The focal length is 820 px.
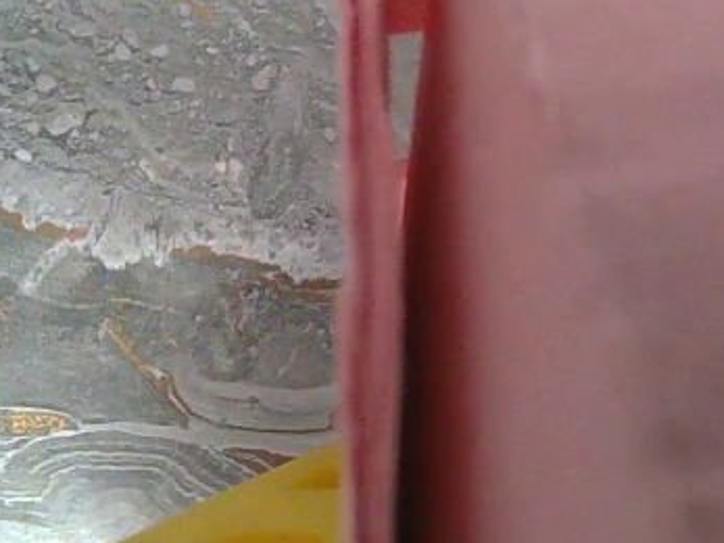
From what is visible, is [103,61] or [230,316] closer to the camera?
[103,61]

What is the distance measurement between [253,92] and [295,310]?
0.05m

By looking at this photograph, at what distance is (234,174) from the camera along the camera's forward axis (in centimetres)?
16.3

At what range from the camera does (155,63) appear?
0.15 meters

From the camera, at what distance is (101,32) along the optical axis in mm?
147

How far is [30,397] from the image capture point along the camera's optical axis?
6.13 inches

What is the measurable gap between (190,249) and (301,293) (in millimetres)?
25

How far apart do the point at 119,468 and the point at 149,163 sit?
2.36 inches

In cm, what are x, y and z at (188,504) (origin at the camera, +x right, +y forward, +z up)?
(-3.5, 17.3, -4.7)

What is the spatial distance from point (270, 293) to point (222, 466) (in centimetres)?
3.7

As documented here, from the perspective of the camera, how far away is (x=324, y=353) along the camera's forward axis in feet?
0.58

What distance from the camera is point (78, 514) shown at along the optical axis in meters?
0.16

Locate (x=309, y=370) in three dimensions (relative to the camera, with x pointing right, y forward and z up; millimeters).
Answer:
(-11, 178, -21)

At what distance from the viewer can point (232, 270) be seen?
16.7cm

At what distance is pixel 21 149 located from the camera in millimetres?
146

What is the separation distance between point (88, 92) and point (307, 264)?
5.5cm

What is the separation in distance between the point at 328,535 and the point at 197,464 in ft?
0.35

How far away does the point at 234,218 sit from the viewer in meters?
0.17

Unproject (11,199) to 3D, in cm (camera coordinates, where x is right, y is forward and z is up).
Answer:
(-6.3, 14.7, 1.3)
